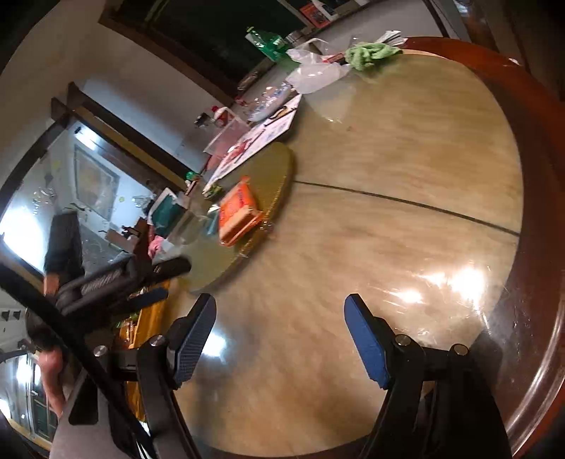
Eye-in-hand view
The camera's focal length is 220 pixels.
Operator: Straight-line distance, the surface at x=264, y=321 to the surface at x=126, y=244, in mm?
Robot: 1562 millimetres.
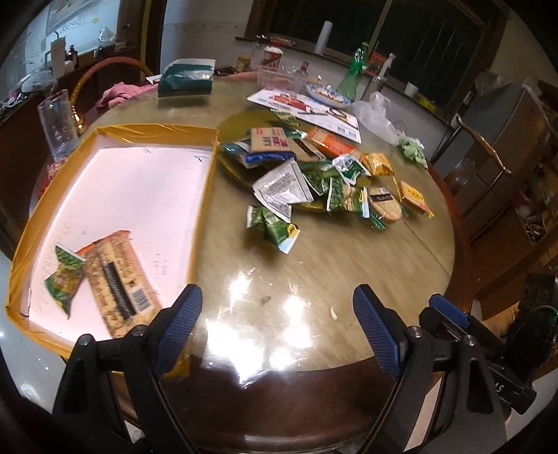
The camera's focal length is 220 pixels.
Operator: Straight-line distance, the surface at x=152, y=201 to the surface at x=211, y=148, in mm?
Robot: 125 millimetres.
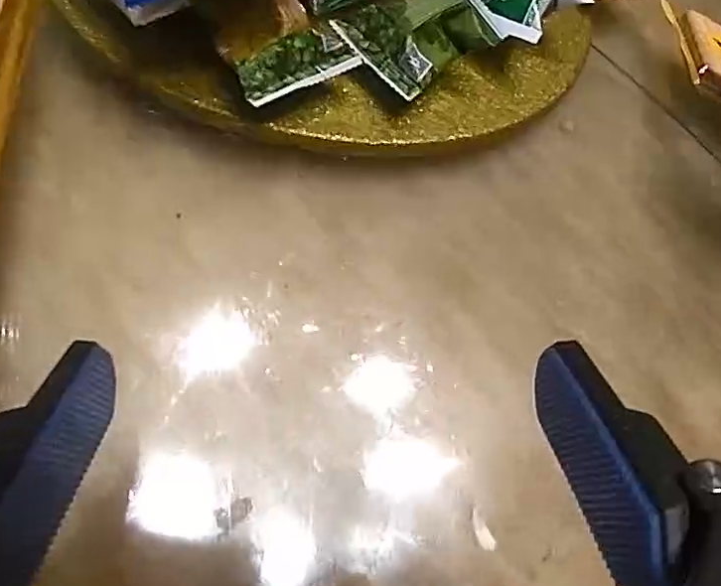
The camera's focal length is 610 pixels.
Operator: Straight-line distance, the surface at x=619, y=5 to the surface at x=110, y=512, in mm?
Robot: 415 millimetres.
